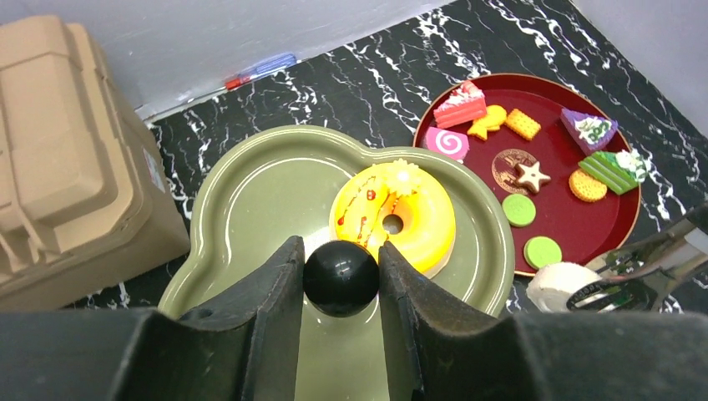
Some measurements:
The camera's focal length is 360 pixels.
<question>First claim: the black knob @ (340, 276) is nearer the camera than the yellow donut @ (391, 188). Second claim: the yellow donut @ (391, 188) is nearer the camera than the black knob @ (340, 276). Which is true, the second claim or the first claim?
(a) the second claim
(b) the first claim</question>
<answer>b</answer>
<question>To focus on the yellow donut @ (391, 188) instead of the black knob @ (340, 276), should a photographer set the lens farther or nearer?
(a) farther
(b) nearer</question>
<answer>a</answer>
